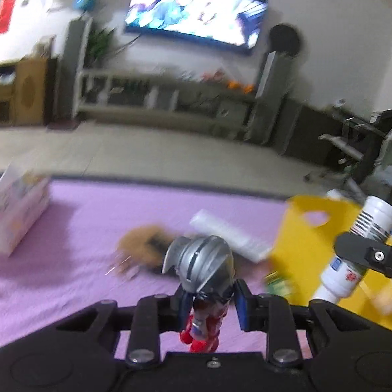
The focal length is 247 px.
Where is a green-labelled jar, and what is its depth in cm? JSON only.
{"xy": [280, 283], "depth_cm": 33.2}
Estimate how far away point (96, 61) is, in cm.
165.0
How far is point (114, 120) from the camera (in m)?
2.02
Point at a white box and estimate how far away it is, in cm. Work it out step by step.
Location: (230, 233)
Endpoints: (192, 217), (268, 256)
Apparent size = √((268 - 192)² + (256 - 217)²) = 85 px
True size ≈ 12.6 cm
Depth = focal length · true size / apparent size = 247 · 12.6 / 85 = 36.6 cm
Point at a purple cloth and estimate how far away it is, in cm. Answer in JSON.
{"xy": [78, 230], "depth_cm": 35.2}
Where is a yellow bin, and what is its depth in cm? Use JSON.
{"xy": [303, 243], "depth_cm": 33.4}
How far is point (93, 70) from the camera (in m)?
1.62
